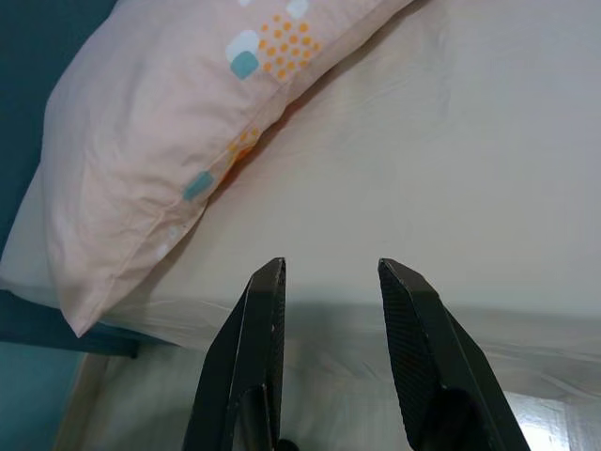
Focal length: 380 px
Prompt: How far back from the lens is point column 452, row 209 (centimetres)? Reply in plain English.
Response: 33 cm or so.

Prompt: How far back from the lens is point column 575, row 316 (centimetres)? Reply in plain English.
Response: 27 cm or so.

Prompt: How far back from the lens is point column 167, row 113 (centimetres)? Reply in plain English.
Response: 35 cm or so.

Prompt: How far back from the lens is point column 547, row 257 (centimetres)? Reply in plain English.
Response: 28 cm or so.

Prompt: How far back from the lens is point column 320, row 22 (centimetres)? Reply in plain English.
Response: 35 cm or so.

